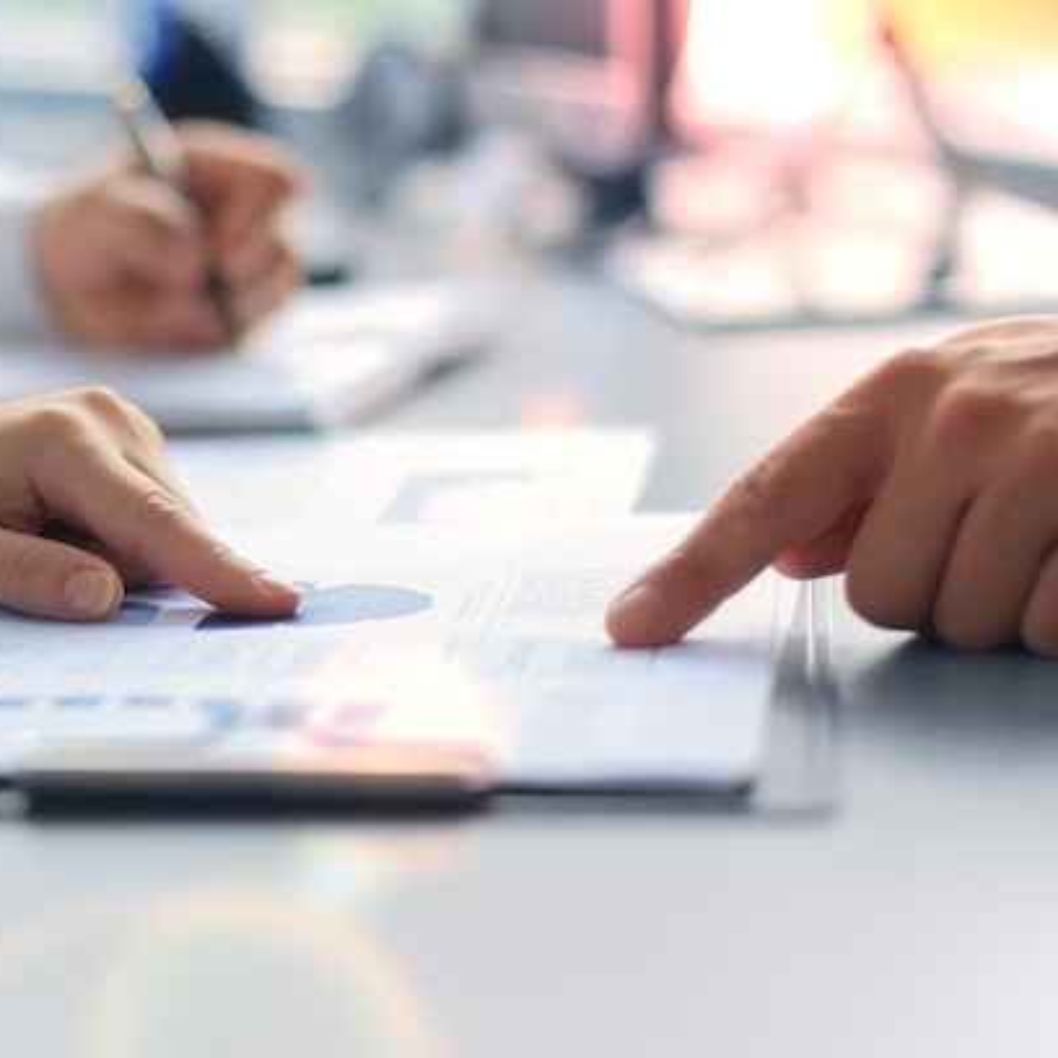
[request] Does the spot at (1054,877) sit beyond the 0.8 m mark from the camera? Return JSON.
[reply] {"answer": false}
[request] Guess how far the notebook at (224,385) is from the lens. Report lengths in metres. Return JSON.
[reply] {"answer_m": 1.010}
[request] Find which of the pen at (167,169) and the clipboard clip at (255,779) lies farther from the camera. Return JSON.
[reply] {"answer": "pen"}
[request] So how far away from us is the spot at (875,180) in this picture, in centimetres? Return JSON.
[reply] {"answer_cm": 150.1}
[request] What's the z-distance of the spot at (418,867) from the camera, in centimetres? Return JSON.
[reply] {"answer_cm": 62.5}
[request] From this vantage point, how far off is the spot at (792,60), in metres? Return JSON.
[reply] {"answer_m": 1.365}
